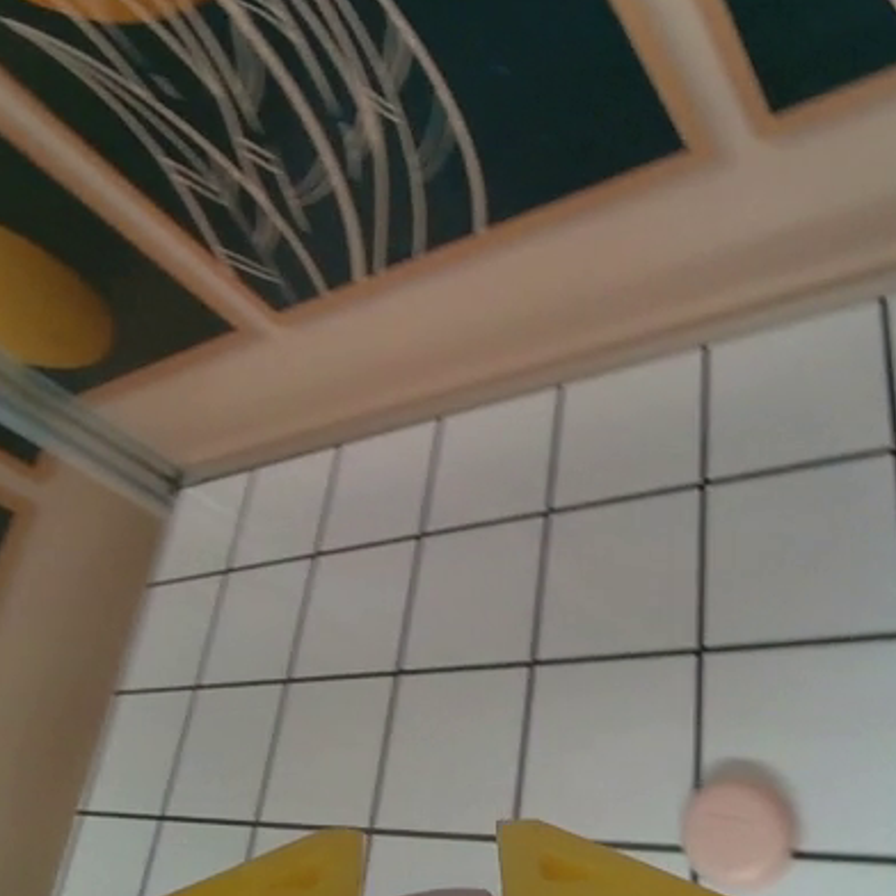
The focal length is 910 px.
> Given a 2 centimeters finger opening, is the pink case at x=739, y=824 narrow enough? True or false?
false
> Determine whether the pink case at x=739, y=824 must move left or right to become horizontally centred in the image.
left
